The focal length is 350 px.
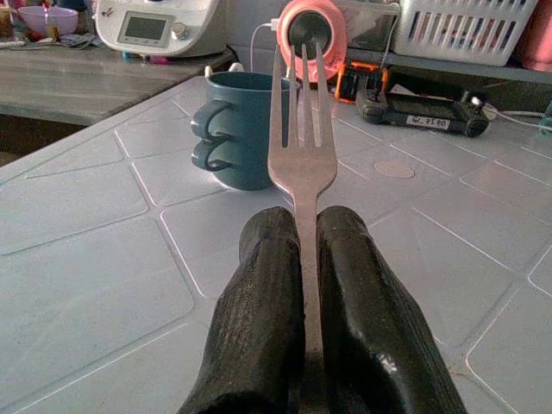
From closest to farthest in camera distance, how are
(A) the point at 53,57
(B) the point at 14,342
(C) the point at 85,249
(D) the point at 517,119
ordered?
(B) the point at 14,342
(C) the point at 85,249
(D) the point at 517,119
(A) the point at 53,57

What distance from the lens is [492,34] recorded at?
1.999ft

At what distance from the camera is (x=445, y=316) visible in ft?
0.676

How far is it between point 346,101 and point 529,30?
33.7 centimetres

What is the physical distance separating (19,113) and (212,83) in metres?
0.362

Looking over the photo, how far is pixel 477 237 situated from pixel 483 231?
14 millimetres

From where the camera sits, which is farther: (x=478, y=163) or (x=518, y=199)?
(x=478, y=163)

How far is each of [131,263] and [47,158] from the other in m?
0.189

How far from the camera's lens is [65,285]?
0.628ft

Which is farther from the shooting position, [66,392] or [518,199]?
[518,199]

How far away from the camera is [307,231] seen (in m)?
0.099

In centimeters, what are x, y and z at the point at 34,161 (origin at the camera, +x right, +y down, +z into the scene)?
(-22.3, -3.7, 32.0)

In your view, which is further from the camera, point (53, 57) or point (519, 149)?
point (53, 57)

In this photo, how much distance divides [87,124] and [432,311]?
45.6 cm

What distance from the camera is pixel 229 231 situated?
0.251 meters

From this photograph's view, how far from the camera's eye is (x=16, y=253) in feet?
0.694

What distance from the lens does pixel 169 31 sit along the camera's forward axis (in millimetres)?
759

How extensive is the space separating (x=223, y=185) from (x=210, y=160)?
29mm

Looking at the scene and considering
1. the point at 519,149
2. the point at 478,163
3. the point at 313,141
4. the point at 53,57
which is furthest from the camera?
the point at 53,57

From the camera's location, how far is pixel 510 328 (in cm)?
20.2

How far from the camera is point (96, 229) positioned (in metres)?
0.239

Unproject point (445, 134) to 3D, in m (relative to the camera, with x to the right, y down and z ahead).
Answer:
(0.248, -0.097, 0.508)

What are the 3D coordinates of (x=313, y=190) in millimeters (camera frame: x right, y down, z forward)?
(12, -4, 113)
